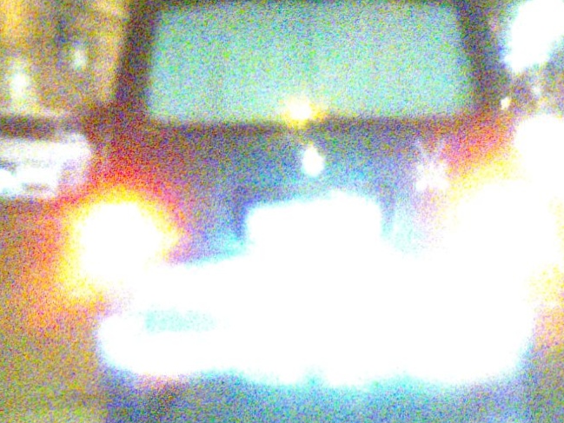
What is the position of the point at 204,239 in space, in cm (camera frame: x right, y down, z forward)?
(-30, 11, 1169)

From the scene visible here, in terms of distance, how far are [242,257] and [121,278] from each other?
488mm

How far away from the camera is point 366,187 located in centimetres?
1166

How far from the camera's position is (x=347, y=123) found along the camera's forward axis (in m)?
11.7

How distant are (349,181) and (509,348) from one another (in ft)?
2.96

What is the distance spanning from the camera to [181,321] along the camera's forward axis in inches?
455

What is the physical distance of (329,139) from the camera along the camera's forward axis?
11618 millimetres

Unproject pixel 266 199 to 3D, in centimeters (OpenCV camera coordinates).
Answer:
(-6, -5, 1169)

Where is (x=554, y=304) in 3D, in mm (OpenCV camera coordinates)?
(1075, 366, 11732)

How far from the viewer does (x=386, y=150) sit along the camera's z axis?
11645mm

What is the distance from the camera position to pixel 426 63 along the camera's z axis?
11744mm

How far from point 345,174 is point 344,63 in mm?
445

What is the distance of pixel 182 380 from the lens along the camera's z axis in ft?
38.0

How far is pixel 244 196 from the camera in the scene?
1164cm

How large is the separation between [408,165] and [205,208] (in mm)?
811

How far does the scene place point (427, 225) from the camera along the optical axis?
11646 mm
